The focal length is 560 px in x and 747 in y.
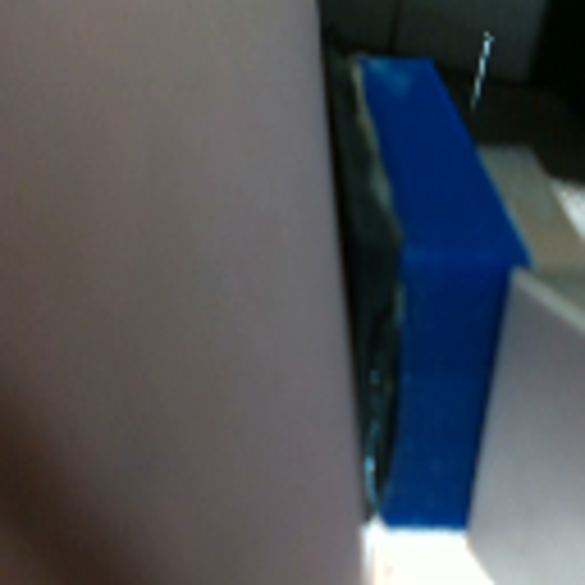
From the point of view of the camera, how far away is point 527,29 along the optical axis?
0.380 metres

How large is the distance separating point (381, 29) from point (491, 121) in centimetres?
9.0

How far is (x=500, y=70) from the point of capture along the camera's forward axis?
15.22 inches

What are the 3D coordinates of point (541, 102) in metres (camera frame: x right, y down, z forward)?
(0.164, -0.093, 0.376)

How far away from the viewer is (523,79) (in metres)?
0.388

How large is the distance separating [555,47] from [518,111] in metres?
0.050

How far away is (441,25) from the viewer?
38.0 centimetres

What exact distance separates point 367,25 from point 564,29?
13.0 centimetres

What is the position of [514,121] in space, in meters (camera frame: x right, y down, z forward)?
(0.138, -0.080, 0.356)

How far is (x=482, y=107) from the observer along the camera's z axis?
36.2 cm

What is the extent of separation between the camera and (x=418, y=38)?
0.383m

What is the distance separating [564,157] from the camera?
0.338 metres

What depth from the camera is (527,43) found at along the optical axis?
1.253 feet
